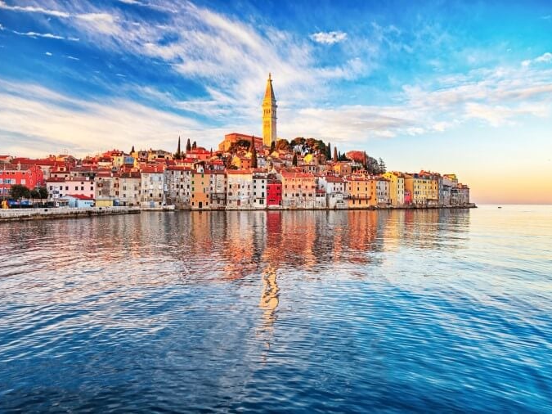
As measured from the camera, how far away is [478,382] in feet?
23.9

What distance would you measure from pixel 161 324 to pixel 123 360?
88.5 inches

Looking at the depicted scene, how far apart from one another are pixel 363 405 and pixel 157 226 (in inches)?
1671

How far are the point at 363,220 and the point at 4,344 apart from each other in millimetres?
54640

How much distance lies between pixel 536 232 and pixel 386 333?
39813mm

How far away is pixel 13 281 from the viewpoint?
603 inches

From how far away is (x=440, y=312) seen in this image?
11.6m

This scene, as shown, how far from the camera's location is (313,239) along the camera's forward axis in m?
32.5

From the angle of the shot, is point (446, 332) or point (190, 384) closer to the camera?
point (190, 384)

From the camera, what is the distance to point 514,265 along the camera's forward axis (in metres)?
20.3

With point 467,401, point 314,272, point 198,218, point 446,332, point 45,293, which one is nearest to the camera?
point 467,401

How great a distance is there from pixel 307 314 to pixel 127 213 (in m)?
74.3

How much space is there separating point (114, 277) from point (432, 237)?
2692 cm

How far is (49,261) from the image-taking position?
20.2 m

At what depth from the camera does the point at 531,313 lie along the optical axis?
456 inches

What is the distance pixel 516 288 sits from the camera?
49.1ft

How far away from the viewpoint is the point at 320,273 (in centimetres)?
1744

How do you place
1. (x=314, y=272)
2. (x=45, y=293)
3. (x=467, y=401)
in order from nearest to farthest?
(x=467, y=401) → (x=45, y=293) → (x=314, y=272)

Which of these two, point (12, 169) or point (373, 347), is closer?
point (373, 347)

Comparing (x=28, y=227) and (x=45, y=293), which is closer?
(x=45, y=293)

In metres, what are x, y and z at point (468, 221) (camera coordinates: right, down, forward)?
(29.58, 2.21, 63.37)

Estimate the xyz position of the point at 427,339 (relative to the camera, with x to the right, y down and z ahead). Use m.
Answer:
(3.43, 3.01, 9.37)

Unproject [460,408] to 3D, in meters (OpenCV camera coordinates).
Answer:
(2.87, 3.13, 6.41)
